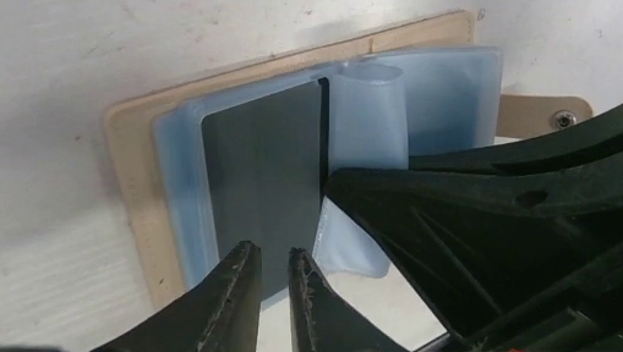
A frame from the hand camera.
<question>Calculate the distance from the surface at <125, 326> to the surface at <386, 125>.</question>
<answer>Estimated: 12 centimetres.</answer>
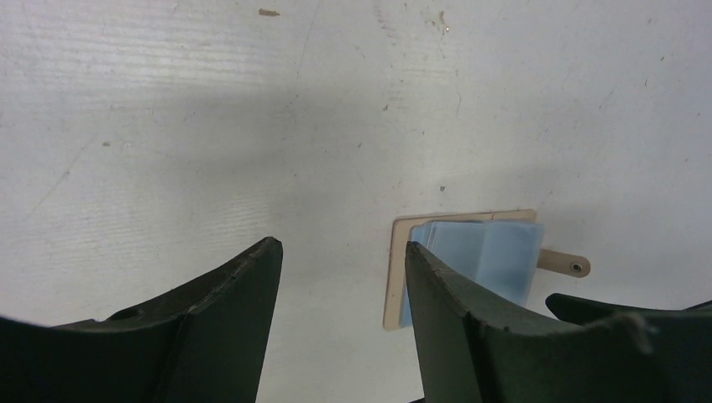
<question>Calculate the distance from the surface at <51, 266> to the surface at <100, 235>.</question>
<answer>Estimated: 3 centimetres.</answer>
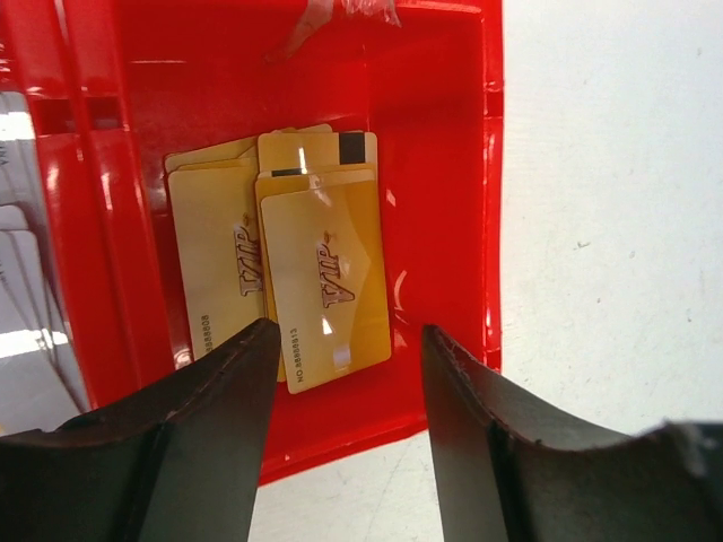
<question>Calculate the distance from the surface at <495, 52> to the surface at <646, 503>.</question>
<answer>Estimated: 14 centimetres.</answer>
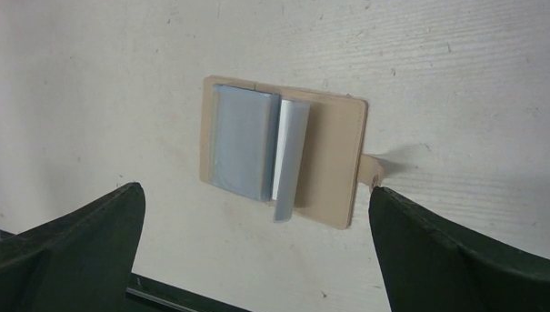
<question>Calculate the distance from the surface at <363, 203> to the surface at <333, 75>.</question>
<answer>Estimated: 10 centimetres.</answer>
